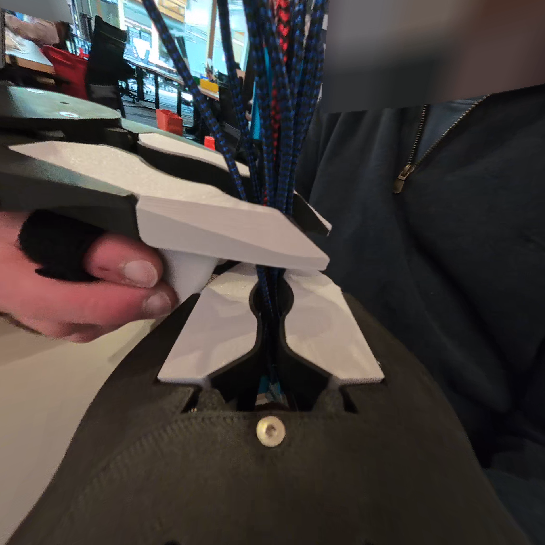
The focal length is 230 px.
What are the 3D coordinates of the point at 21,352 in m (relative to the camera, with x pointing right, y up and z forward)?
(-0.237, -0.076, 0.216)

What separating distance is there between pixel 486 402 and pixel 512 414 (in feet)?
0.070

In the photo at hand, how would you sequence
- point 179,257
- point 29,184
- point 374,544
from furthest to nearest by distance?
point 179,257, point 29,184, point 374,544

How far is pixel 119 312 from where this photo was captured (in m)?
0.095

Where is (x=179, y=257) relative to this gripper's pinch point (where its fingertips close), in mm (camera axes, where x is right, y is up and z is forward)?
(-37, -4, -52)

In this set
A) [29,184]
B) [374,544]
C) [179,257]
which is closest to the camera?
[374,544]

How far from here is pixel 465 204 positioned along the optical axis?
0.673 ft

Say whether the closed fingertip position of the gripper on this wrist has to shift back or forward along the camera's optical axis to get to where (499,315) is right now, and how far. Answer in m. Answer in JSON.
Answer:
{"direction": "forward", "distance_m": 0.046}

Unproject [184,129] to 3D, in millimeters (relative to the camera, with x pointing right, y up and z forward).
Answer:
(-1614, 2631, 4201)

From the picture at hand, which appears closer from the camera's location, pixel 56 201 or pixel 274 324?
pixel 56 201

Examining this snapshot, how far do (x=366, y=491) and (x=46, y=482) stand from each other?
0.780ft

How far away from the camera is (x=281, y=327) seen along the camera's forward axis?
78 millimetres

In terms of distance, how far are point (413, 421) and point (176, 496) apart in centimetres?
5.2

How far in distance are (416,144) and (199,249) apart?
290mm

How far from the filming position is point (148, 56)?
15.786 feet

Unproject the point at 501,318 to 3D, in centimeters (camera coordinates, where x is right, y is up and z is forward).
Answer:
(18.9, -3.8, 18.8)

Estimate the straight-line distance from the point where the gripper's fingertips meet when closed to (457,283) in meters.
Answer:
0.184

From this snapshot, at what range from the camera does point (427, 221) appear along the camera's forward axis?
22.8 centimetres

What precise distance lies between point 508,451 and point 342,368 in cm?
26.2

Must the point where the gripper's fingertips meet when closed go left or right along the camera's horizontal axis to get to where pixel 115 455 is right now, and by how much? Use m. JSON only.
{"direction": "left", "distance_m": 0.032}

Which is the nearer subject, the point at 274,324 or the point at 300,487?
the point at 300,487

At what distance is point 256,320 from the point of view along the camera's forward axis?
81 millimetres

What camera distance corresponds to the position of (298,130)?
0.080 metres

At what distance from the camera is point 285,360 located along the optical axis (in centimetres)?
7.0

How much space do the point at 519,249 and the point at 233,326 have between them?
231 millimetres

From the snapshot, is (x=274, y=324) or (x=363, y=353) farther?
(x=274, y=324)

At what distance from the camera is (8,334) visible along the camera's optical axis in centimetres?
22.5
